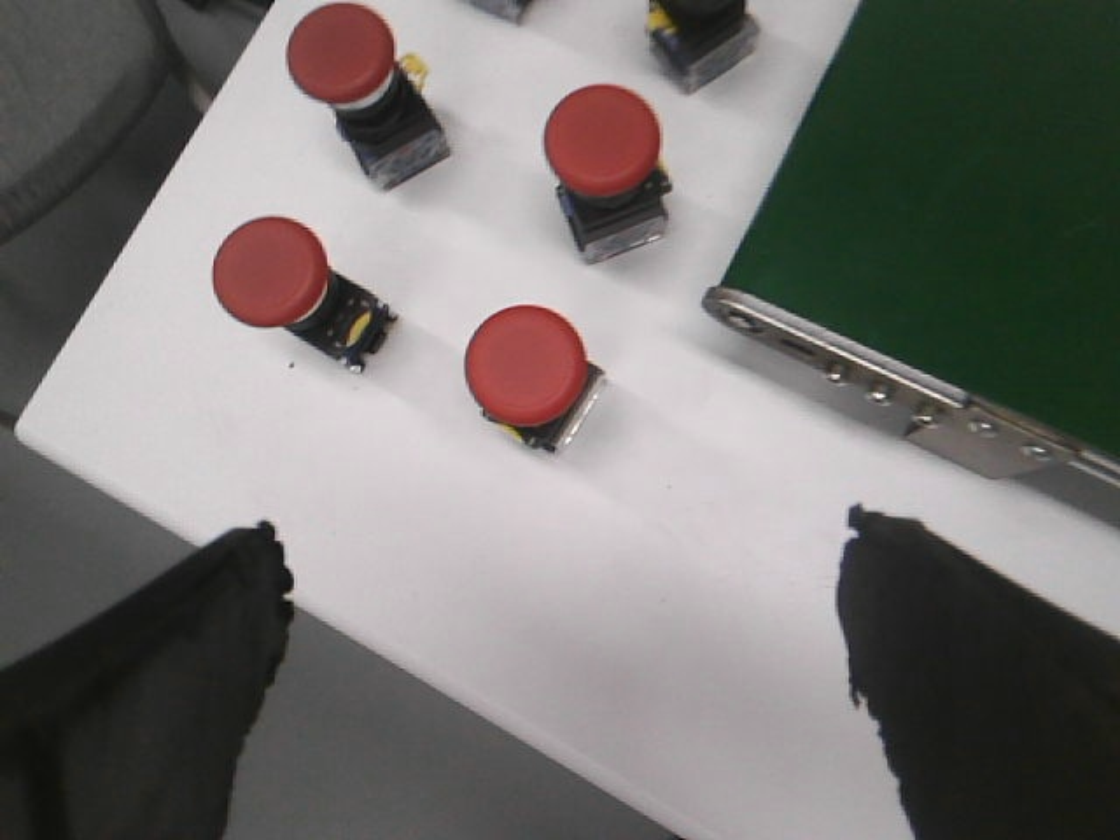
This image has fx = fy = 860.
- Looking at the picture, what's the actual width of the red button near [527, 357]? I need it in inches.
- 1.4 in
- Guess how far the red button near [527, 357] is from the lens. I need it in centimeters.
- 26.3 cm
